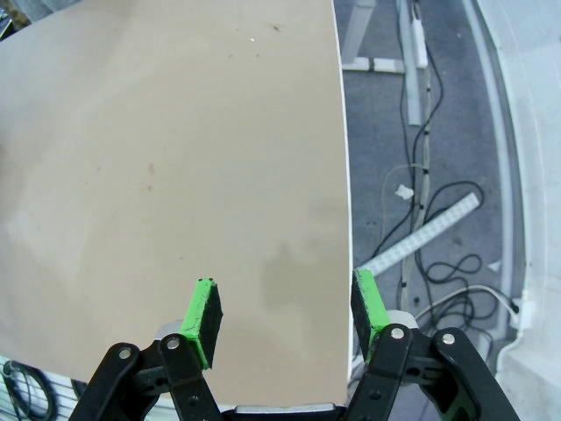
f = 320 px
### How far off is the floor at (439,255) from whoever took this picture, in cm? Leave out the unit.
118

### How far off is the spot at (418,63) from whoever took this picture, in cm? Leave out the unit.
118

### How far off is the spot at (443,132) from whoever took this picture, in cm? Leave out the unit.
119

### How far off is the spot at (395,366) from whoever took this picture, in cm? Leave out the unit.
8

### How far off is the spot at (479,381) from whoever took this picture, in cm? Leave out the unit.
8

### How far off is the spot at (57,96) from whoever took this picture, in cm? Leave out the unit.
36

